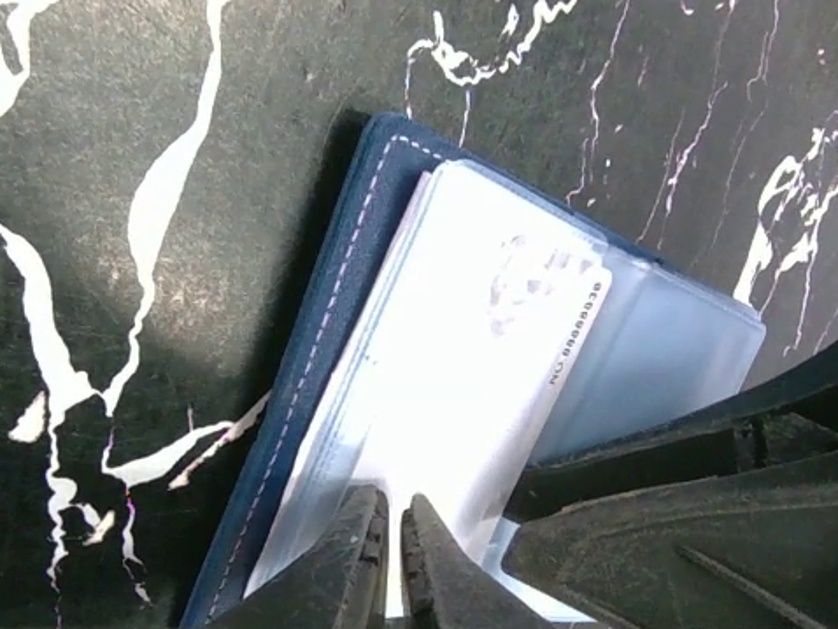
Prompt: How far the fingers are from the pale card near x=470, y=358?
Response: 0.032 m

